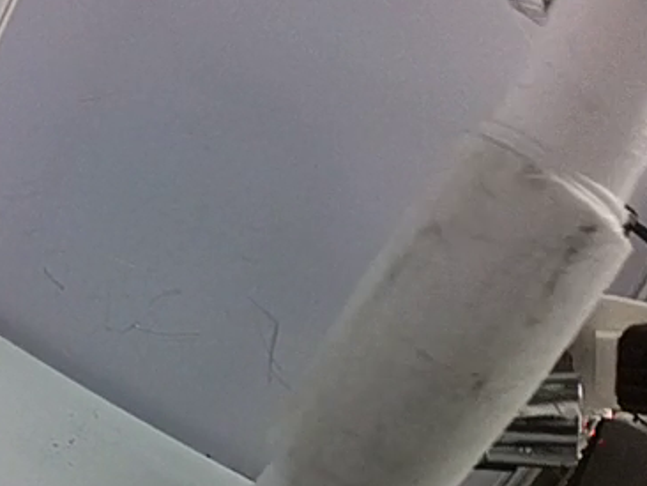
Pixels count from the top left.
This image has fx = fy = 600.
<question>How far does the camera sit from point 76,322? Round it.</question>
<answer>82 cm</answer>
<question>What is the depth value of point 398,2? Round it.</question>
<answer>75 cm</answer>
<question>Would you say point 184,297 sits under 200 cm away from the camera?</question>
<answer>Yes</answer>
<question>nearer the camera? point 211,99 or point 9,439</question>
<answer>Point 9,439</answer>
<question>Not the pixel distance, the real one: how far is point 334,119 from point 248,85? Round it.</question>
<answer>12 cm</answer>
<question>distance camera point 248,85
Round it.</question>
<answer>77 cm</answer>
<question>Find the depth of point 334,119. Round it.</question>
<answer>77 cm</answer>
